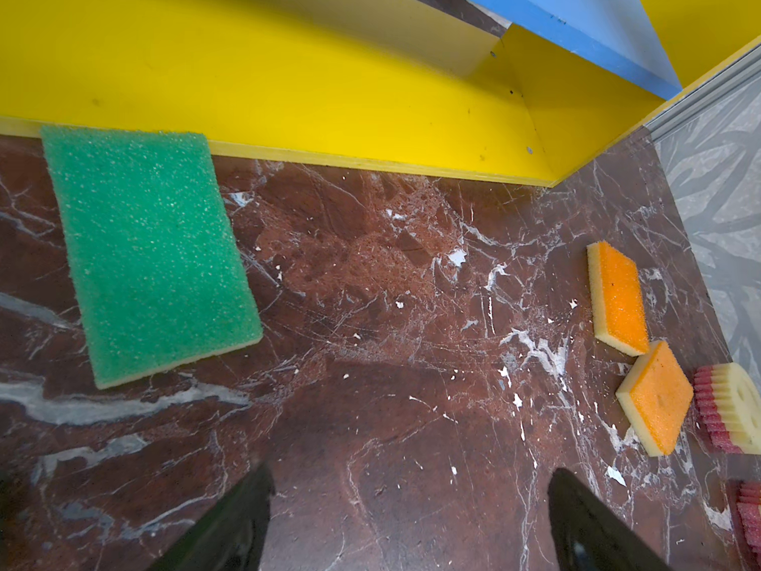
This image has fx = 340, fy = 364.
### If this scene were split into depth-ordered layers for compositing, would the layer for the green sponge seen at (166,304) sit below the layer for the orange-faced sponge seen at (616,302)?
No

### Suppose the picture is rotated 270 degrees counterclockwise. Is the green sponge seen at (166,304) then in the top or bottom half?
Top

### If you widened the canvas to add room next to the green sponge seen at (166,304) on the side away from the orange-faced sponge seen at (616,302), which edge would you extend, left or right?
Left

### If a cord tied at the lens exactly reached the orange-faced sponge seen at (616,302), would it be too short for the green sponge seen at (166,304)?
No

